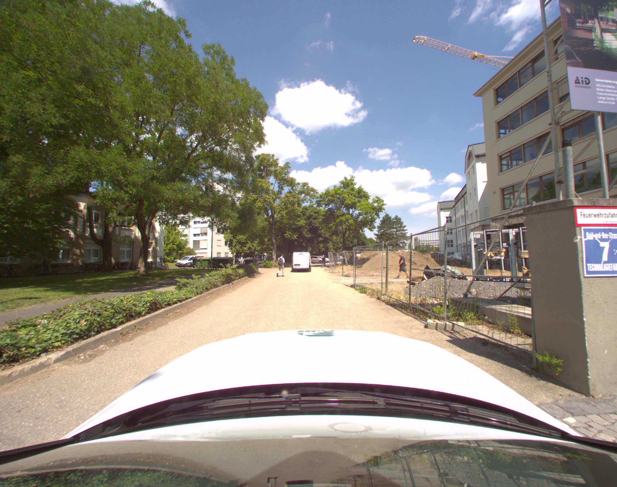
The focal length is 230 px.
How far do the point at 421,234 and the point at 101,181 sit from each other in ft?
32.2

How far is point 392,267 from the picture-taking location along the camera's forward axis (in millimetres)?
26591

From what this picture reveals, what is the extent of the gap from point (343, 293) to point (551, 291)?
7269 millimetres

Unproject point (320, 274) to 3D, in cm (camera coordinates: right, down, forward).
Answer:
(69, 279, 2030)

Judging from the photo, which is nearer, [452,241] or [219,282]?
[452,241]

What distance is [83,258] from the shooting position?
22277mm

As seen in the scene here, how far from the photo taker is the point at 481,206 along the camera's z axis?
1442 inches

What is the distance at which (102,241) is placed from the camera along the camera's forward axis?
61.7 feet

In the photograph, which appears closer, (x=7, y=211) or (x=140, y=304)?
(x=140, y=304)

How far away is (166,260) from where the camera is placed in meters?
42.4

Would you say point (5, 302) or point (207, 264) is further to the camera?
point (207, 264)

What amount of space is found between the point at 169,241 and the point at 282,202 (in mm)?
27427

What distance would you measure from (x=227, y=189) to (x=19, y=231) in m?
8.33

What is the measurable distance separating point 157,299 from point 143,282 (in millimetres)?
8041

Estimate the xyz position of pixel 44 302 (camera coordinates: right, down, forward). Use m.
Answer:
(-8.09, 1.80, 6.95)

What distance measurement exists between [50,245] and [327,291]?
520 inches

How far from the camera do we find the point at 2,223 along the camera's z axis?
9.03 meters

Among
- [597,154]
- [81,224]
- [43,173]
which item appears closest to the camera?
[597,154]

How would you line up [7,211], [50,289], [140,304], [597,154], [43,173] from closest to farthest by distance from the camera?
1. [597,154]
2. [140,304]
3. [43,173]
4. [50,289]
5. [7,211]

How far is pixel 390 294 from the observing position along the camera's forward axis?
23.5 ft

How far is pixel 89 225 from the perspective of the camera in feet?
73.5

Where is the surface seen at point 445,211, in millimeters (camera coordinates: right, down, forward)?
(44917, -10417, 78050)

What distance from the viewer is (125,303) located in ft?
16.5
